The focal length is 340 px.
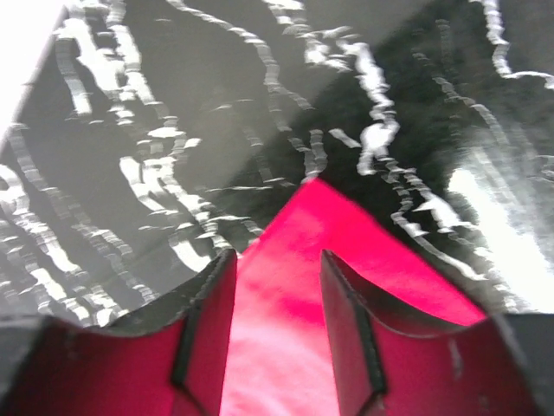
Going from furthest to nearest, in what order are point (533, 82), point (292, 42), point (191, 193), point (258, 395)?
1. point (258, 395)
2. point (191, 193)
3. point (292, 42)
4. point (533, 82)

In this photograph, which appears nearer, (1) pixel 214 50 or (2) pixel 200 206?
(1) pixel 214 50

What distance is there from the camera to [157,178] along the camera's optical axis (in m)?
0.176

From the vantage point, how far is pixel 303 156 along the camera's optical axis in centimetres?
14.4

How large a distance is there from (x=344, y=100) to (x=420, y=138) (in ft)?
0.104

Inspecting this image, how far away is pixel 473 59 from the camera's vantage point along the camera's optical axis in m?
0.111

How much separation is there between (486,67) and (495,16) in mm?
15

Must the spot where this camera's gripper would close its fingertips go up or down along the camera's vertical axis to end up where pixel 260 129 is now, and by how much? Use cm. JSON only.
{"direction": "up", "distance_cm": 5.5}

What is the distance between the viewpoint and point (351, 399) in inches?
3.51

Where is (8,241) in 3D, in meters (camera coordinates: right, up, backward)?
(-0.200, -0.022, -0.246)

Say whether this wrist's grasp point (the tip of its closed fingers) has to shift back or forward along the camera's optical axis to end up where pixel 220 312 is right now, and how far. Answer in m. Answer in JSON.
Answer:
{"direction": "back", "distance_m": 0.035}

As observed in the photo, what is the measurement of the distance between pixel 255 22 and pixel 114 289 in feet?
0.598

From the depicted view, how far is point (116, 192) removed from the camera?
0.624 ft

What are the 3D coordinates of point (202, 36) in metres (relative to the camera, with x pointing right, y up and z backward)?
(-0.033, 0.074, -0.142)

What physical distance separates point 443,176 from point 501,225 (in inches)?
1.12

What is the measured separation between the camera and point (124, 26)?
15.3cm

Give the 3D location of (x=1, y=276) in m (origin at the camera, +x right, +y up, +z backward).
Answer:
(-0.223, -0.051, -0.267)

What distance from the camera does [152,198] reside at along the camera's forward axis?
0.182 metres

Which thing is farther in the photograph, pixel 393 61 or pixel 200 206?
pixel 200 206

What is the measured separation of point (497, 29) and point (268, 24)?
3.10 inches

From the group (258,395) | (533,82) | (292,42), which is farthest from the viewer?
(258,395)

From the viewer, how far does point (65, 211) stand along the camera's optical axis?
0.212 metres

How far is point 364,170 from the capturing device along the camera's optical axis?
0.137 metres

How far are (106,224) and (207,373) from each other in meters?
0.142

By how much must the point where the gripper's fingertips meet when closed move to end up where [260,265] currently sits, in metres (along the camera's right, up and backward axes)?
(-0.008, -0.007, -0.019)

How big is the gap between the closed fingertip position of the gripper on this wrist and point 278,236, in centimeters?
1.4
